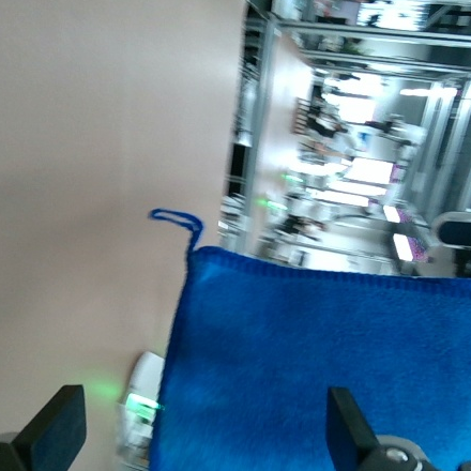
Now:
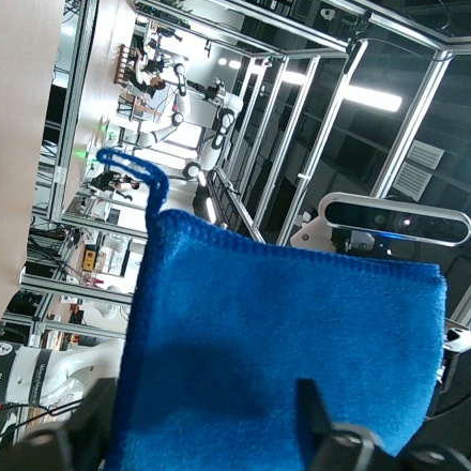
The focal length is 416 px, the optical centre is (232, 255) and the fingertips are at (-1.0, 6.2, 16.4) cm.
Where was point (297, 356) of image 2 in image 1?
[319, 365]
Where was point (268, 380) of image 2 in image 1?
[289, 383]
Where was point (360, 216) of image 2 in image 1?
out of view
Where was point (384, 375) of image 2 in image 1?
[423, 390]
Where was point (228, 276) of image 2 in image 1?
[256, 296]
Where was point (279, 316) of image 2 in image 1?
[303, 329]
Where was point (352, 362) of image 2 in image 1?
[381, 374]
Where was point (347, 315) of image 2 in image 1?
[374, 329]
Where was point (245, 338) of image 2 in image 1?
[271, 347]
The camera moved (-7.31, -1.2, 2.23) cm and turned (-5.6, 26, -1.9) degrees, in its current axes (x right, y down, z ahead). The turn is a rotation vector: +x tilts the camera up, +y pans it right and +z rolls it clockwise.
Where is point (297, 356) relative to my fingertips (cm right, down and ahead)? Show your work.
Match in image 1: (319, 365)
Lens distortion: small
Without the rotation = (319, 365) rotated by (5.6, -26, 1.9) degrees = (124, 322)
Disparity in x = 124 - 297 = -173 px
Pixels from centre = 124 - 232 = -108 px
Depth = (focal length × move right - pixels from centre × move ahead) / disparity = (416 × (-7.31) - (-108) × 2.23) / (-173) = (-3040.96 - (-240.84)) / (-173) = -2800.12 / (-173) = 16.2 cm
Right of the camera = (x - centre x) × depth / focal length = (297 - 232) × 16.2 / 416 = 2.5 cm
Down from the camera = (y - centre y) × depth / focal length = (356 - 255) × 16.2 / 416 = 3.9 cm
Offset = (right, down, depth) - fingertips = (2.5, 3.9, 16.2) - (-1.0, 6.2, 16.4) = (3.5, -2.3, -0.2) cm
Between the fingers? no
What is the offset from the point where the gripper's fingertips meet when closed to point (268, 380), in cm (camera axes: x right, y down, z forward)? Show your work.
Match in image 1: (289, 383)
Lens distortion: small
Without the rotation = (289, 383) rotated by (5.6, -26, 1.9) degrees = (92, 342)
Disparity in x = 92 - 268 = -176 px
Pixels from centre = 92 - 232 = -140 px
Depth = (focal length × move right - pixels from centre × move ahead) / disparity = (416 × (-7.31) - (-140) × 2.23) / (-176) = (-3040.96 - (-312.2)) / (-176) = -2728.76 / (-176) = 15.5 cm
Right of the camera = (x - centre x) × depth / focal length = (268 - 232) × 15.5 / 416 = 1.3 cm
Down from the camera = (y - centre y) × depth / focal length = (380 - 255) × 15.5 / 416 = 4.7 cm
Offset = (right, down, depth) - fingertips = (1.3, 4.7, 15.5) - (-1.0, 6.2, 16.4) = (2.3, -1.5, -0.9) cm
Between the fingers? maybe
